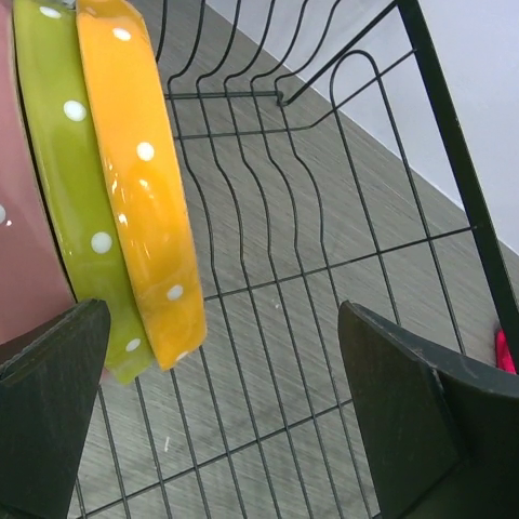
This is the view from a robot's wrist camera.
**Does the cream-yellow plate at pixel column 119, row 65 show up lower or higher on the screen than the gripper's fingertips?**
higher

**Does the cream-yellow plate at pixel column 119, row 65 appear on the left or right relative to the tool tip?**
left

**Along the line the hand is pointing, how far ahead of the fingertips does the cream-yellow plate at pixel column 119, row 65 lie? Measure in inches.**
2.6

